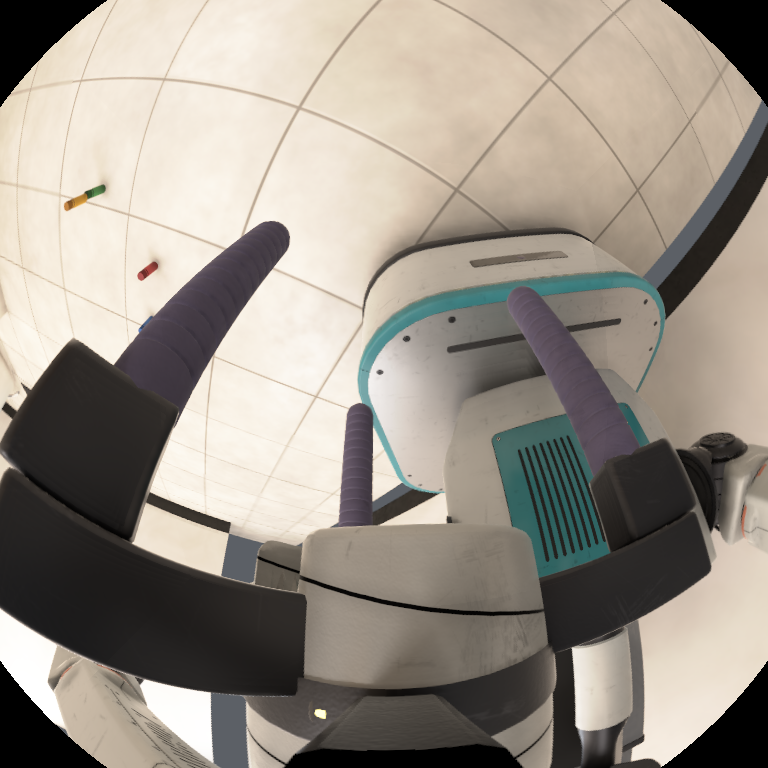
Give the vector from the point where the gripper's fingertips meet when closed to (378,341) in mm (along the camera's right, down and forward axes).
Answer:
(-8, -16, 177)

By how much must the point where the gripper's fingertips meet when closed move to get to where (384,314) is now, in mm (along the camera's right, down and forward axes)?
(-1, -51, 194)

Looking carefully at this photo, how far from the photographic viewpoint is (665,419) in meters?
0.41

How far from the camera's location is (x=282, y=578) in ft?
0.16

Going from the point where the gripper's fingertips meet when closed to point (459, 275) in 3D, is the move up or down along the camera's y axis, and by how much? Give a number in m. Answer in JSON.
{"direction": "up", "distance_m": 0.097}

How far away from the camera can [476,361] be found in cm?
33.5

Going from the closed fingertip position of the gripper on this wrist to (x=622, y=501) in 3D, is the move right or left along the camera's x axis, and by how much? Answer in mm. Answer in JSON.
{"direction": "right", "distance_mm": 56}

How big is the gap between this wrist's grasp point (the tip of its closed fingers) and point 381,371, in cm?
20.8

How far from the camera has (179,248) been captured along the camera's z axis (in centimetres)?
43.8

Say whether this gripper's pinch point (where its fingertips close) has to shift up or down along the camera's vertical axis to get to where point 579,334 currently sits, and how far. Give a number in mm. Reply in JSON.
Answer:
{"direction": "up", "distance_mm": 32}

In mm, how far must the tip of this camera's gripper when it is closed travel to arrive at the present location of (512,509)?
211

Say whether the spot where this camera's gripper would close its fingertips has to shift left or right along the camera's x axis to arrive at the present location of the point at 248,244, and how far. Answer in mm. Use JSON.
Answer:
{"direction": "left", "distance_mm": 43}

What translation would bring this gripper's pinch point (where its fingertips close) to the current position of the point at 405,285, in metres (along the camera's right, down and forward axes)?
(0.025, -0.091, 0.201)

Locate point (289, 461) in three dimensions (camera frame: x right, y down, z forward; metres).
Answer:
(-0.360, 0.295, 1.019)

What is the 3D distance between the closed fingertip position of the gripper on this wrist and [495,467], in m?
0.21

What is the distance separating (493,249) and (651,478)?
1.244 ft

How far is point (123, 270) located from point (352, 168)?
58.4 cm

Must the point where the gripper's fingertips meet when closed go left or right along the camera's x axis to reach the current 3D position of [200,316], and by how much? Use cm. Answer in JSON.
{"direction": "left", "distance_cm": 3.9}

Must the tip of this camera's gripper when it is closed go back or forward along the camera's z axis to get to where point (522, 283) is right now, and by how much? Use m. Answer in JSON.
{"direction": "forward", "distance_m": 0.130}

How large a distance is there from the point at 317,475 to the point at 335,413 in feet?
1.40
